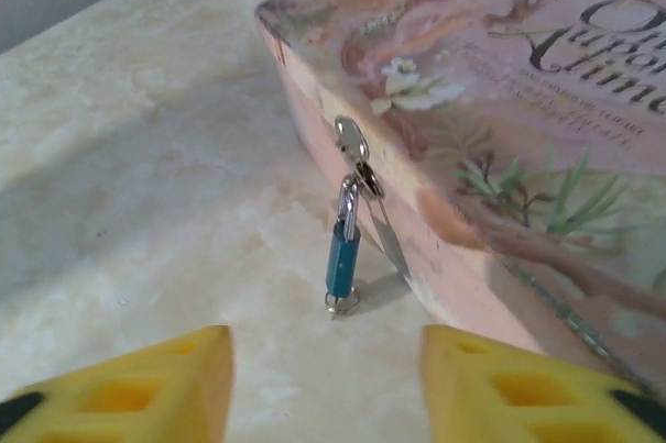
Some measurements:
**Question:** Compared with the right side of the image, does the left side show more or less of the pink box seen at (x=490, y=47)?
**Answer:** less

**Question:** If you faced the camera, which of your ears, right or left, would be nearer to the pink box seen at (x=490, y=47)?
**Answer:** left

